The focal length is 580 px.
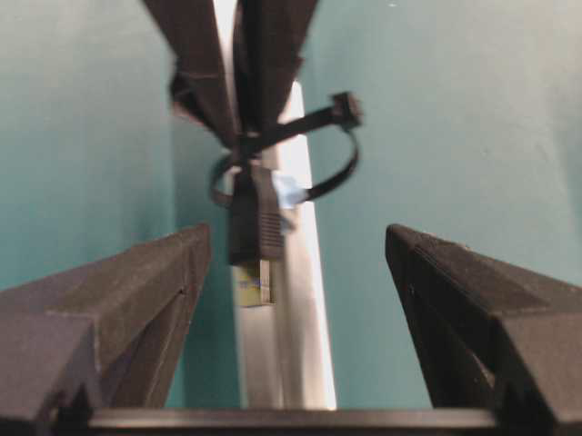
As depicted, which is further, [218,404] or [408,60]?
[408,60]

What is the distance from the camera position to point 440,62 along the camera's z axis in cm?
25.2

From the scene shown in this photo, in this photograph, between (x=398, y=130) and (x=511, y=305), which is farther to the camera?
(x=398, y=130)

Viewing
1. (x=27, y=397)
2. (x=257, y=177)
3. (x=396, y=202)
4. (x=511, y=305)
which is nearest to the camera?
(x=27, y=397)

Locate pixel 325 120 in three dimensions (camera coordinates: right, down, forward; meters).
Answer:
(0.010, -0.022, 0.136)

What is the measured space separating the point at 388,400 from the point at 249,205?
0.333ft

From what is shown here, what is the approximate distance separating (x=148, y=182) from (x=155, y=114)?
29 millimetres

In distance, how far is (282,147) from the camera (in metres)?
0.202

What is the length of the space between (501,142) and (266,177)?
0.412 ft

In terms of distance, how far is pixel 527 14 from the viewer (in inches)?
10.24

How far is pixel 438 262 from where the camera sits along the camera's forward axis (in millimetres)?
110

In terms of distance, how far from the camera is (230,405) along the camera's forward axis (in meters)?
0.212

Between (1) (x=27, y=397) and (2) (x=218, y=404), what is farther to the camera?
(2) (x=218, y=404)

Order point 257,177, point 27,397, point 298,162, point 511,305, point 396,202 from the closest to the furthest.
point 27,397, point 511,305, point 257,177, point 298,162, point 396,202

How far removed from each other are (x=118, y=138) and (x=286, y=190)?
0.267 ft

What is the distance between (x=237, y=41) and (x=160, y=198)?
0.084 metres

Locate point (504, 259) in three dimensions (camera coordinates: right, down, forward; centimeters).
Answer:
(8.9, 1.8, 23.1)

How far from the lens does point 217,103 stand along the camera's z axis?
156 millimetres

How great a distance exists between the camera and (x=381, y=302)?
22.4 cm

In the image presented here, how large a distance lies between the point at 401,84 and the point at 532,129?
59 mm

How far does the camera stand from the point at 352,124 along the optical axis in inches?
5.31

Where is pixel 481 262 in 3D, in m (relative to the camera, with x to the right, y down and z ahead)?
(0.037, 0.009, 0.108)

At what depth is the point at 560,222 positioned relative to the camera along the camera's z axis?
0.774 feet
